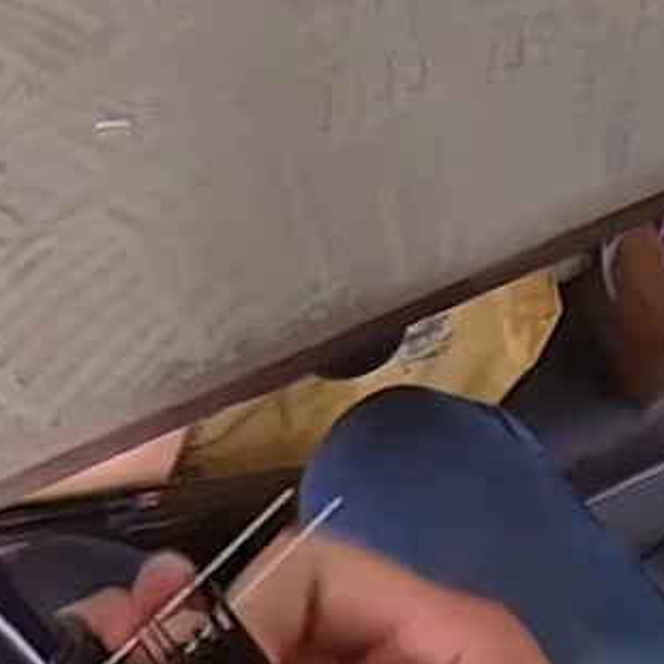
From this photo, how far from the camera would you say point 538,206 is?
318 mm

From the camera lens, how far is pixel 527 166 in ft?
1.056

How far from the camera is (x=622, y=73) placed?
33.2cm

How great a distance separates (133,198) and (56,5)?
66mm

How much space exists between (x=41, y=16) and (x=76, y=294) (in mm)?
86

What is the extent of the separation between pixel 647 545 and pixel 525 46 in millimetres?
806

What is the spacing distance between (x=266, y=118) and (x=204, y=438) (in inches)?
31.38

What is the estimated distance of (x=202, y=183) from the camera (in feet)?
1.047

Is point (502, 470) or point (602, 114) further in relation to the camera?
point (502, 470)

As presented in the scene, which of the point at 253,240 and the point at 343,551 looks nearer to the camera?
the point at 343,551

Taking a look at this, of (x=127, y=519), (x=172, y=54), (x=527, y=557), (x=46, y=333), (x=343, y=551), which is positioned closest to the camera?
(x=343, y=551)

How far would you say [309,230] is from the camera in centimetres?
31.4

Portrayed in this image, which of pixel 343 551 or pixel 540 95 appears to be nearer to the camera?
pixel 343 551

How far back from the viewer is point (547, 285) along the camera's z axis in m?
1.077

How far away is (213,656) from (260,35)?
18.7 cm

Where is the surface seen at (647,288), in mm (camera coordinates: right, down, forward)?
(253, -35, 960)

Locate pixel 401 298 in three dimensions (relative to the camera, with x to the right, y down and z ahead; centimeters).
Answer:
(1.8, -0.8, 30.9)

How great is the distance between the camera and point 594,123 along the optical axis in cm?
32.7

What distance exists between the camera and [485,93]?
330 millimetres

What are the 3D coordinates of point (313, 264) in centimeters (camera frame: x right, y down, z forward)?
(-0.4, -1.7, 31.0)

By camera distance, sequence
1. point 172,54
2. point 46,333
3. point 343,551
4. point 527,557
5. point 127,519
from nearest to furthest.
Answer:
point 343,551 → point 46,333 → point 172,54 → point 527,557 → point 127,519

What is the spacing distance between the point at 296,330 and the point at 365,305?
0.73 inches

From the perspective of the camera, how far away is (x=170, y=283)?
308 millimetres
